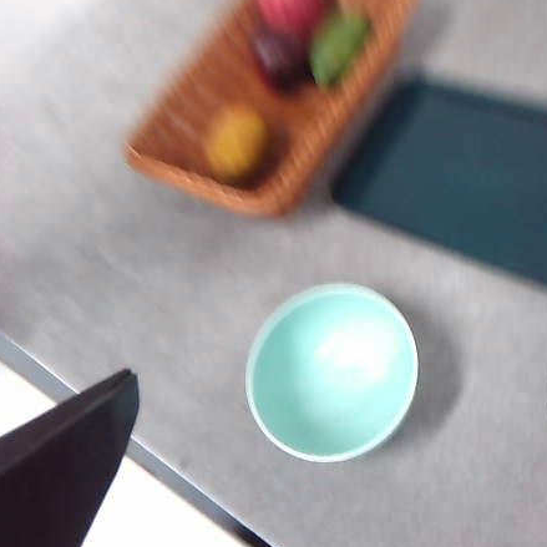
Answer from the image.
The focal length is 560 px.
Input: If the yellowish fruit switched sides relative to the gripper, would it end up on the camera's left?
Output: no
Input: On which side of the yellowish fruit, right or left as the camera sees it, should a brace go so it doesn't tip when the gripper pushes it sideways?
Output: left
